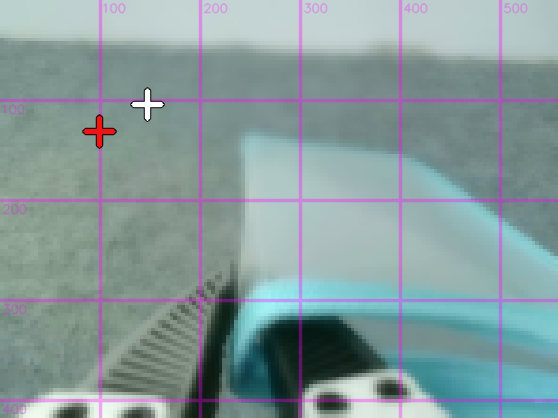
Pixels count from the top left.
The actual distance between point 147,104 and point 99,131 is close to 1.6 inches.
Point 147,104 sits 11.8 inches from the camera.
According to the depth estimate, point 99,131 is 11.2 inches from the camera.
